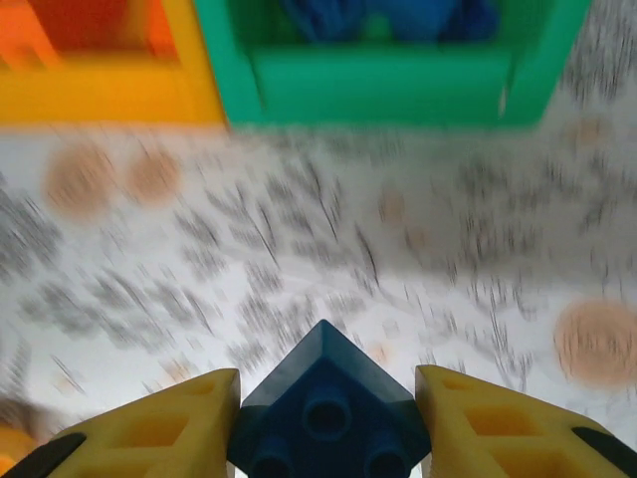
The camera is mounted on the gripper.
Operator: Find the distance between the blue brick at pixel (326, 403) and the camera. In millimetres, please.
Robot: 72 millimetres
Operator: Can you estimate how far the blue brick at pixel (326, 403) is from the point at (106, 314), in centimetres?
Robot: 16.6 centimetres
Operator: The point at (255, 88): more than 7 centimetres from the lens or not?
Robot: yep
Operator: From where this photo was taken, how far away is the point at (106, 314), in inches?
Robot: 7.7 inches
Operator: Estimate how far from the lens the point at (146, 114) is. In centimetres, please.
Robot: 15.7 centimetres
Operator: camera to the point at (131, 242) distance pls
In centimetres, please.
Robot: 19.5 centimetres
